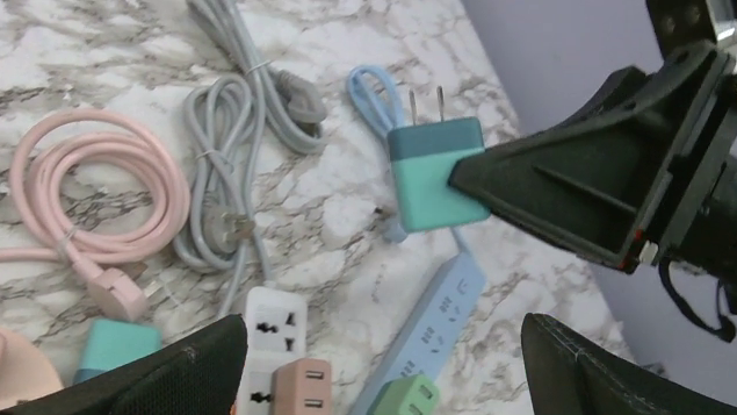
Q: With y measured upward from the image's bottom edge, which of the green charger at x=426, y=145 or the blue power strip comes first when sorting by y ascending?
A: the blue power strip
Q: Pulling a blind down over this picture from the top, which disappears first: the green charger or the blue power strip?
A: the green charger
